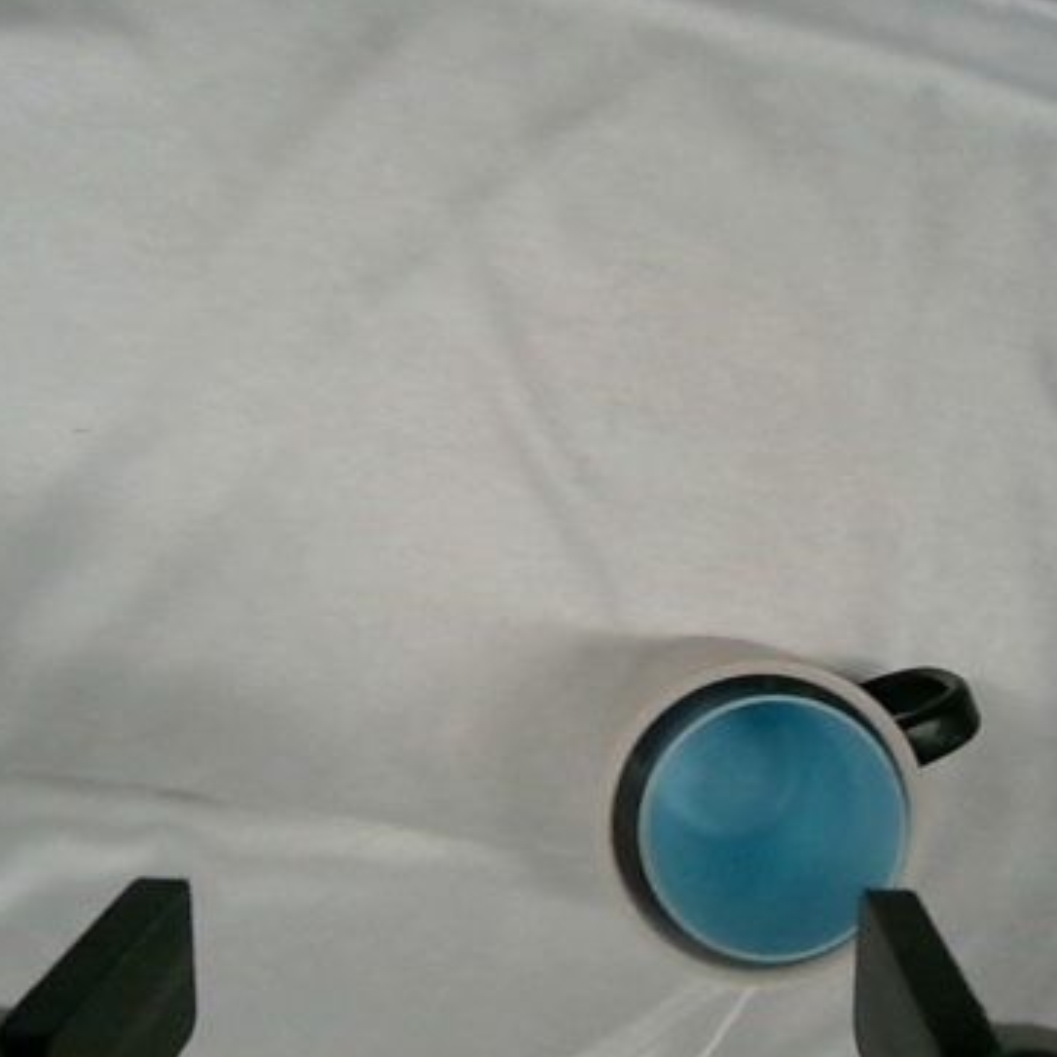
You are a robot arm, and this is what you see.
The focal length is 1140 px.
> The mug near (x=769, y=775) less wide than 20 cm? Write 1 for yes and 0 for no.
1
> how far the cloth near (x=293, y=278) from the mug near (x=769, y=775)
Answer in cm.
Approximately 23.9 cm
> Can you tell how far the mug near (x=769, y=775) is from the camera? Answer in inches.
Approximately 15.3 in
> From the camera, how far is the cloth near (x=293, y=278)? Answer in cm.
Approximately 39.7 cm
